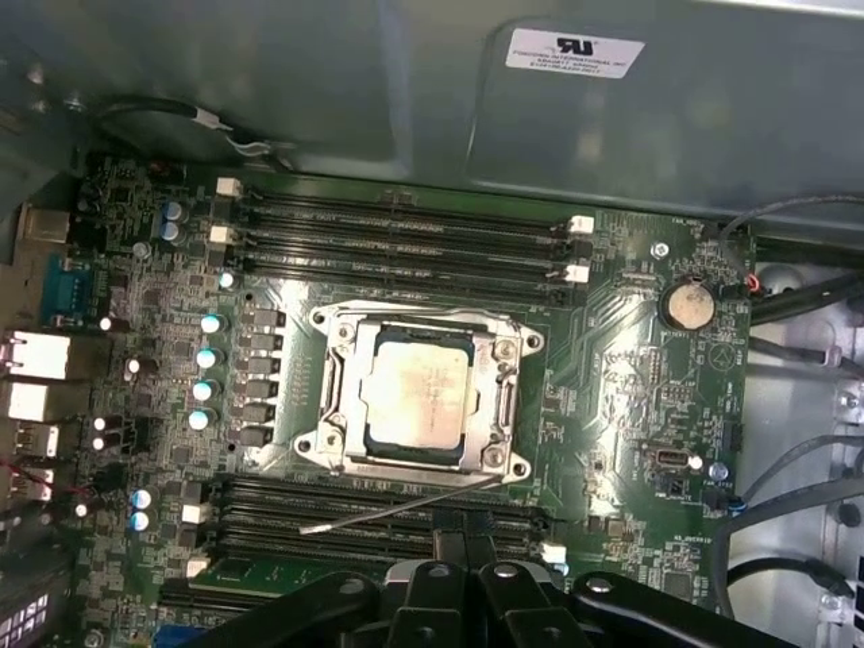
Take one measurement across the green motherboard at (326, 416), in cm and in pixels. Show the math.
Real size ≈ 28.7 cm
Edge pixels: (92, 400), (739, 446)
Size in the image = √((739 - 92)² + (446 - 400)²) = 649 px
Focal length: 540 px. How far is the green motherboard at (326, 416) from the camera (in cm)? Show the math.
Distance from the camera = focal length × real size / size in the image = 540 × 28.7 / 649 = 23.9 cm
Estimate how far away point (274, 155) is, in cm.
23.0
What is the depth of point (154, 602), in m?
0.233
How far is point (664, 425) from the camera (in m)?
0.238
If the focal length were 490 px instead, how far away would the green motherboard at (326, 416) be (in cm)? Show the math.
Distance from the camera = focal length × real size / size in the image = 490 × 28.7 / 649 = 21.7 cm
